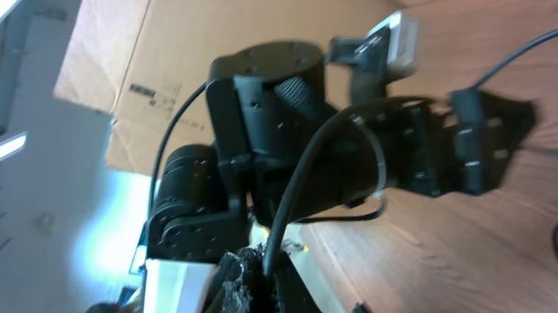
Between pixel column 528, row 46 and pixel column 184, row 41, the greater distance from the camera belongs to pixel column 184, row 41.
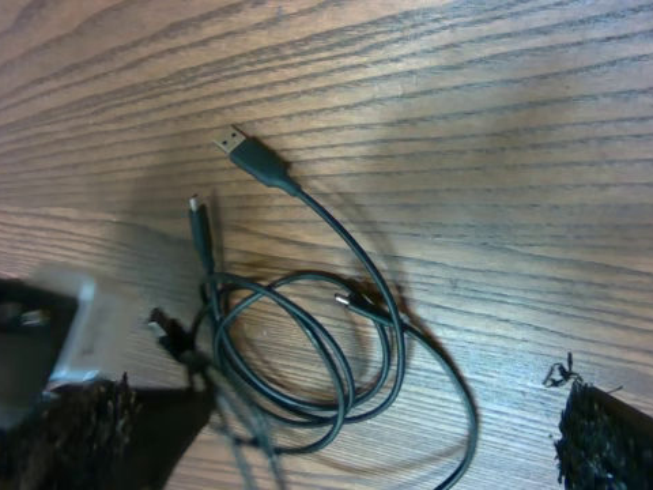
Between pixel column 357, row 78 and pixel column 31, row 436, the greater distance from the camera belongs to pixel column 357, row 78.
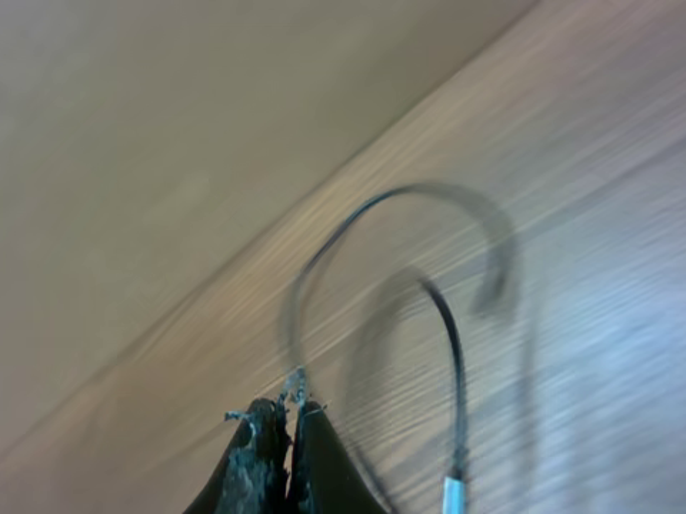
Between pixel column 265, row 189 and pixel column 669, row 80, the greater distance from the camera belongs to pixel column 265, row 189.
